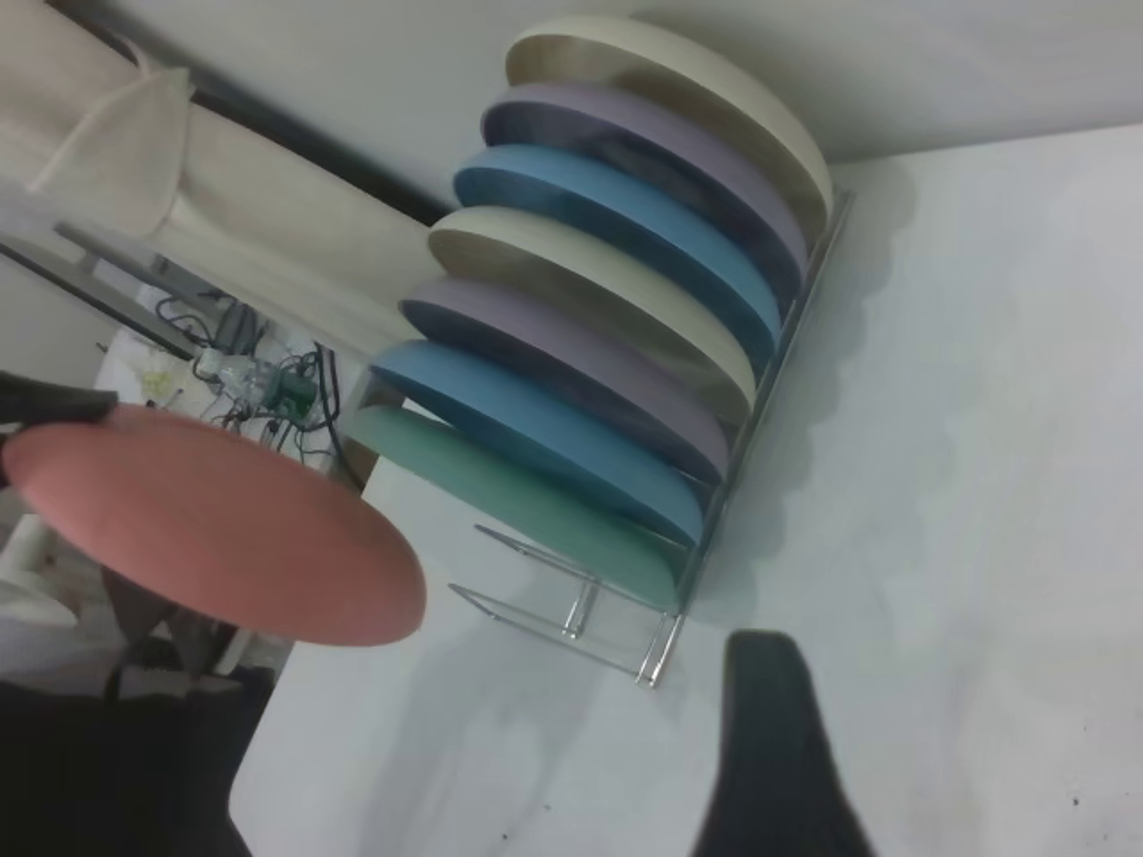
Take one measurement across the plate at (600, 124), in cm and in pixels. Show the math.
Physical size: about 16.5 cm
Opposite edges: (513, 89), (806, 258)
Size in pixels = sqrt((806 - 513)^2 + (258 - 89)^2) = 338 px
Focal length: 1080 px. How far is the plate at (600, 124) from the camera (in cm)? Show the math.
Depth = focal length * physical size / size in pixels = 1080 * 16.5 / 338 = 52.7 cm
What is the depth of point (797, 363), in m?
0.61
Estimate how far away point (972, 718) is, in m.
0.44
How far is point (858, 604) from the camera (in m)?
0.51
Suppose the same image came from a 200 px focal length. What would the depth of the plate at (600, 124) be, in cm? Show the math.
Depth = focal length * physical size / size in pixels = 200 * 16.5 / 338 = 9.8 cm
